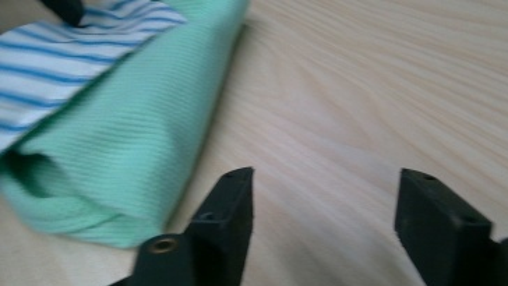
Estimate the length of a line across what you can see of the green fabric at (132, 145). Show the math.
True size ~ 12.5 cm
Opposite edges: (43, 230), (229, 54)
Apparent size = sqrt((229 - 43)**2 + (230 - 54)**2) = 256 px
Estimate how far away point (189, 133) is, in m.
0.140
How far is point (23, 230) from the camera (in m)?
0.140
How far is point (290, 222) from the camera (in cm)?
12.8
